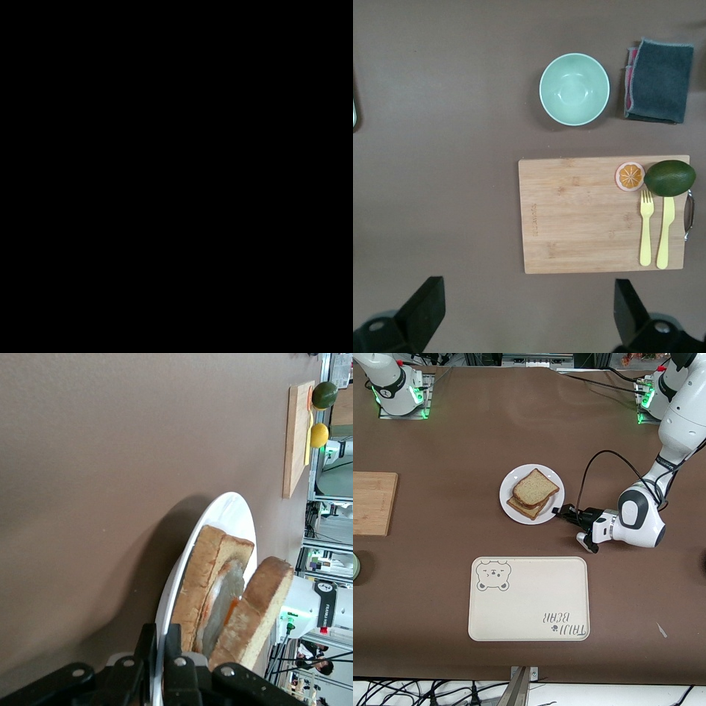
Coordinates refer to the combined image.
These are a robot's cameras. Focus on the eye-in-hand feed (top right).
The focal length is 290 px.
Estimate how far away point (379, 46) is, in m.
0.533
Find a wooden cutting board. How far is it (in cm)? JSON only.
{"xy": [587, 217], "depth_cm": 57.4}
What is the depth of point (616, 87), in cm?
53.9
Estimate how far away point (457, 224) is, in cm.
59.4
